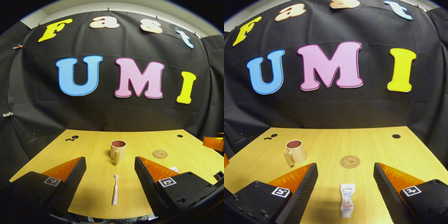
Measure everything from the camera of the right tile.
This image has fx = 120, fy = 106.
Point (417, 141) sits 20.1 inches from the camera.
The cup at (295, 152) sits 17.0 inches from the camera.
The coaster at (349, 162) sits 17.7 inches from the camera.
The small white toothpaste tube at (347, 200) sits 9.5 inches from the camera.
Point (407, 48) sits 18.8 inches from the camera.
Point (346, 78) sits 23.8 inches from the camera.
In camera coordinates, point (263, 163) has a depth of 16.6 inches.
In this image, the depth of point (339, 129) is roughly 31.5 inches.
